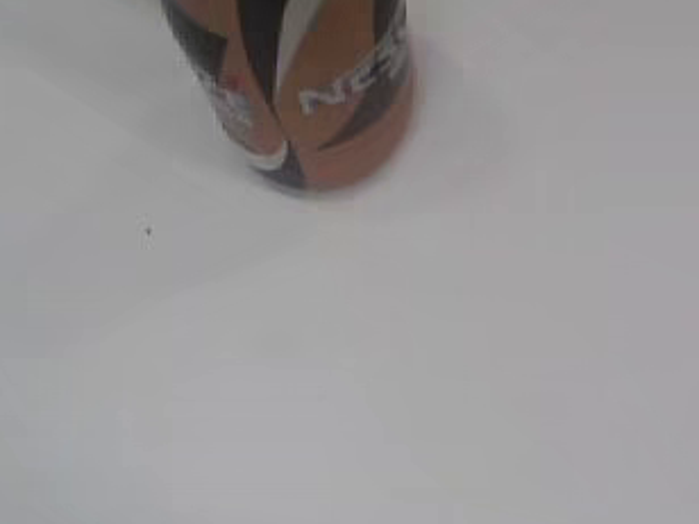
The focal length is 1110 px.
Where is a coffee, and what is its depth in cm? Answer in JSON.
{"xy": [293, 60], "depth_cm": 25.5}
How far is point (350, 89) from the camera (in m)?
0.274
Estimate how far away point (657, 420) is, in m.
0.322
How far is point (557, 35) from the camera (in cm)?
34.2
